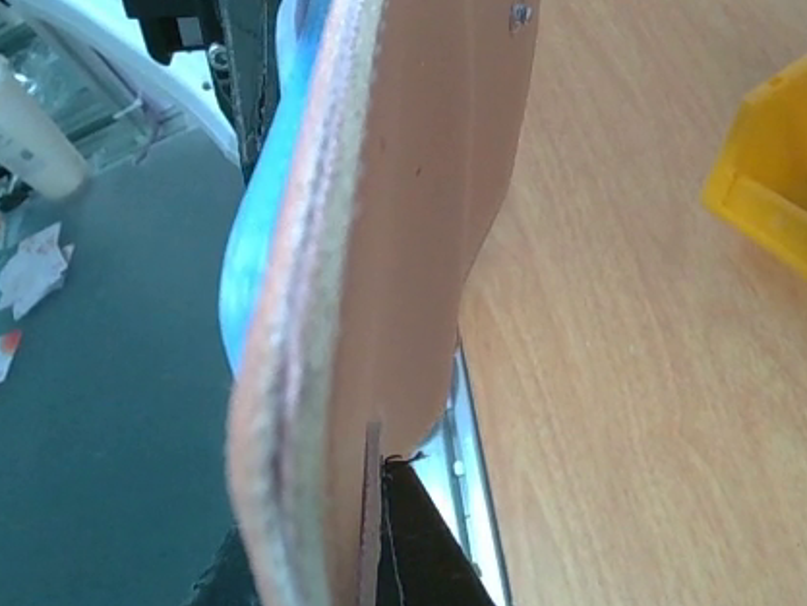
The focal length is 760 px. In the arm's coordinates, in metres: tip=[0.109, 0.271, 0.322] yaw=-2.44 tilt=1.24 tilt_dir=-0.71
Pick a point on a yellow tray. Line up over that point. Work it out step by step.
Yellow tray: at (806, 179)
Where the gripper would land: below the image
Gap right in the image ≈ 0.153 m
Gap up in the image ≈ 0.278 m
Image right, in the arm's axes = (cos(yaw), sin(yaw)) = (cos(-2.44), sin(-2.44)) = (-0.764, -0.645)
Image up, in the arm's axes = (-sin(yaw), cos(yaw)) = (0.645, -0.764)
Move = gap right * image right + gap up * image up = 0.153 * (-0.764, -0.645) + 0.278 * (0.645, -0.764) = (0.062, -0.311) m
Target = tip + move = (0.109, 0.271) + (0.062, -0.311) = (0.171, -0.040) m
Distance to move = sqrt(0.062^2 + (-0.311)^2) = 0.317 m
Lined up before moving (within 0.02 m)? 0.317 >= 0.02, so no
